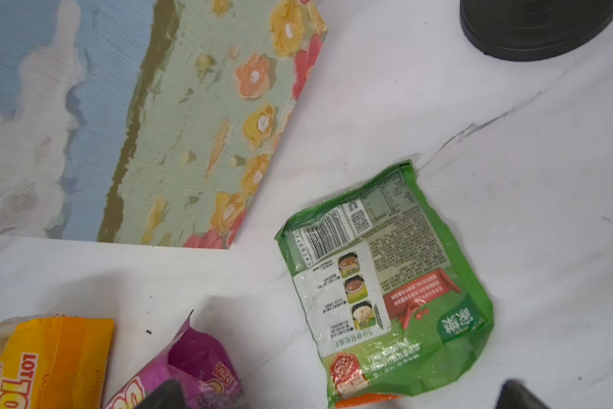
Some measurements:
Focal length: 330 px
If you subtract the horizontal image position of the orange-yellow packet at column 26, row 387 from that of the green packet at column 397, row 304, measured from the left edge, is the result positive?
Answer:
yes
Which answer, left or right, is the true side of the gripper where the orange-yellow packet at column 26, row 387 sits in the camera view?
Answer:
left
If you scatter-plot the objects' pixel coordinates on matplotlib's default y-up axes without inverting them, which of the green packet at column 397, row 304 or the orange-yellow packet at column 26, row 387 is plotted higher?
Answer:
the orange-yellow packet
